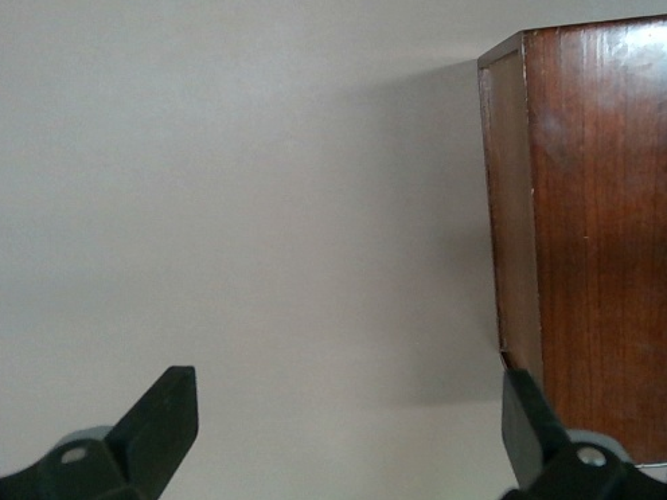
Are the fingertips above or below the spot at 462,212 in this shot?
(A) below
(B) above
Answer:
(A) below
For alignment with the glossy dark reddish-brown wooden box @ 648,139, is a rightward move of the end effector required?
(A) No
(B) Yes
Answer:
(B) Yes
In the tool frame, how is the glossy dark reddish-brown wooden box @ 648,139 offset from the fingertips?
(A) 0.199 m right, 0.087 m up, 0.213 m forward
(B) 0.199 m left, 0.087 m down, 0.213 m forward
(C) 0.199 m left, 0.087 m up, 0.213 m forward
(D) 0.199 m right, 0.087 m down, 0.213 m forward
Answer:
(A) 0.199 m right, 0.087 m up, 0.213 m forward
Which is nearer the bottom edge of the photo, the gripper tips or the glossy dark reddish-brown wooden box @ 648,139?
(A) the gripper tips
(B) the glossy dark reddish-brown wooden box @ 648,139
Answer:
(A) the gripper tips
